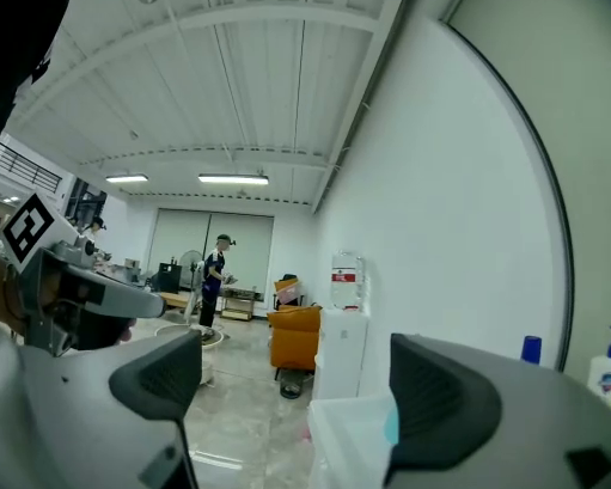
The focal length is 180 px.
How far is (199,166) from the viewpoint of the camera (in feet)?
9.240

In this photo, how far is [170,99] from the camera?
141.1cm

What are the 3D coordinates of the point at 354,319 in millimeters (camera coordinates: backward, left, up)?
(-1159, -340, -515)

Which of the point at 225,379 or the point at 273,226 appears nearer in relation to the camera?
the point at 225,379

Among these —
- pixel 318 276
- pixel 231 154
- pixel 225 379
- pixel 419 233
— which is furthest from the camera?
pixel 318 276

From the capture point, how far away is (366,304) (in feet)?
4.079

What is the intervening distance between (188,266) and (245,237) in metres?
1.527

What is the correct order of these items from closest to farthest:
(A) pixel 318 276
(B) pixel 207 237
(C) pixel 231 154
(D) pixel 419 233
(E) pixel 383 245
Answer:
(D) pixel 419 233, (E) pixel 383 245, (C) pixel 231 154, (A) pixel 318 276, (B) pixel 207 237

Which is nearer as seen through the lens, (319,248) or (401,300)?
(401,300)

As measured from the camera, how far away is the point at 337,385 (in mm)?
1063

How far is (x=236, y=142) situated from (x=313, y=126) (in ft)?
3.744

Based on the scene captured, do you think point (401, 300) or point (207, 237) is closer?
point (401, 300)

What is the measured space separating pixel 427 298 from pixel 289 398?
4.524 ft

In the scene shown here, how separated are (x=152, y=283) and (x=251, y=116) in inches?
161.54

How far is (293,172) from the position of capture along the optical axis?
3.050 metres

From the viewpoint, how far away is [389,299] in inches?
38.21

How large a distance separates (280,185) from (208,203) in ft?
6.584

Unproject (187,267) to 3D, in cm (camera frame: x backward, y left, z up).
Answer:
(-367.4, 274.6, -52.2)

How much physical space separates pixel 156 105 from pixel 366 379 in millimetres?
3408

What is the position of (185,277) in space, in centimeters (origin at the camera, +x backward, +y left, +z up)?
(-363.7, 276.9, -77.2)

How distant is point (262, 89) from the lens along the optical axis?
58.04 inches

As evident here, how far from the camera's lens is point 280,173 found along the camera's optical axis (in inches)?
122.59

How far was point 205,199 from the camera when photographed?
412.4 centimetres
